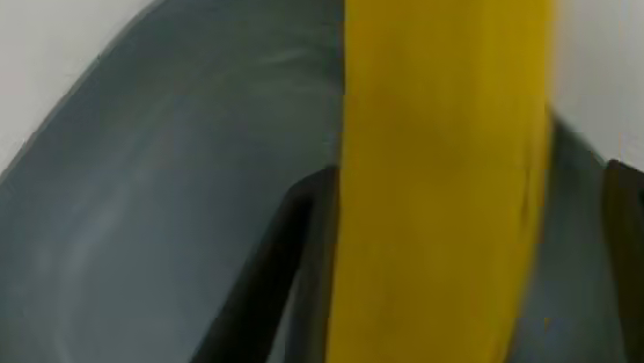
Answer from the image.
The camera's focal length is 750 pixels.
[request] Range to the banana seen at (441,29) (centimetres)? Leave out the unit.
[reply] 14.7
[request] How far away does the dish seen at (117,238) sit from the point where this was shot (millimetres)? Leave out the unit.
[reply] 189
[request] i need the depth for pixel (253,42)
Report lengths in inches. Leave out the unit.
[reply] 7.5
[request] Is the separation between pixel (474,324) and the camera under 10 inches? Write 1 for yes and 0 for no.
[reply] 1
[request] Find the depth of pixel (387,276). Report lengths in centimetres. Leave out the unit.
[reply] 15.1
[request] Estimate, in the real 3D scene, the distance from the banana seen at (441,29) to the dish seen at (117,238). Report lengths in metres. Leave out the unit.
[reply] 0.095
